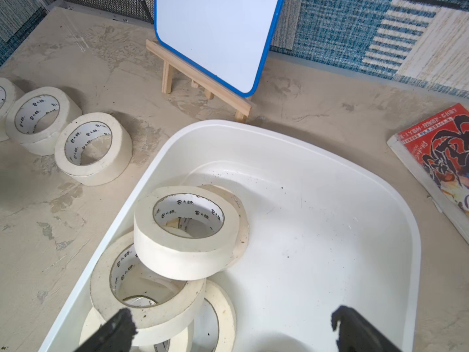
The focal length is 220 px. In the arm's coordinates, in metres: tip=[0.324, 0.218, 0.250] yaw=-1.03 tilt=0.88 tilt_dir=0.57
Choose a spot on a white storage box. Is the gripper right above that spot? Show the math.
White storage box: at (317, 239)
Spot straight below the gripper: (242, 308)
Error right in the picture ≈ 0.113 m
Error up in the picture ≈ 0.089 m
Picture right, in the arm's axes = (cos(yaw), sin(yaw)) = (cos(-1.03), sin(-1.03)) = (0.515, -0.857)
Picture up, in the arm's axes = (-sin(yaw), cos(yaw)) = (0.857, 0.515)
Move = error right * picture right + error up * picture up = 0.113 * (0.515, -0.857) + 0.089 * (0.857, 0.515) = (0.134, -0.051) m
New position = tip + move = (0.324, 0.218) + (0.134, -0.051) = (0.458, 0.167) m
Distance to move = sqrt(0.134^2 + (-0.051)^2) = 0.143 m
Lined up (within 0.02 m)? 0.143 >= 0.02, so no
